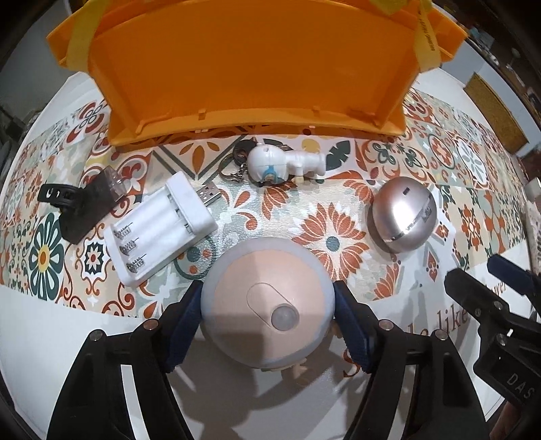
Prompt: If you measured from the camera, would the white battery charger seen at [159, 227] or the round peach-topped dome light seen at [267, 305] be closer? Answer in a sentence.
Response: In the depth comparison of the white battery charger seen at [159, 227] and the round peach-topped dome light seen at [267, 305], the closer one is the round peach-topped dome light.

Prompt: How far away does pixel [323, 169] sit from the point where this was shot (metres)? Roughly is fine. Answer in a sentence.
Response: The z-distance from the camera to pixel [323, 169] is 0.13 metres.

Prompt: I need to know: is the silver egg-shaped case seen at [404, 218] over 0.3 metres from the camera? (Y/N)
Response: N

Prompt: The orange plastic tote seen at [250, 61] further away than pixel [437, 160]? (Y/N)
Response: N

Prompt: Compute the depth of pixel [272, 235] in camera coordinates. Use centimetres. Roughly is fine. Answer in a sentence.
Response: From the viewpoint of this photo, pixel [272, 235] is 13 centimetres away.

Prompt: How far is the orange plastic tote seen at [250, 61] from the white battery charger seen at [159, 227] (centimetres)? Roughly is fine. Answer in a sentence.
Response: The orange plastic tote seen at [250, 61] and the white battery charger seen at [159, 227] are 13 centimetres apart.

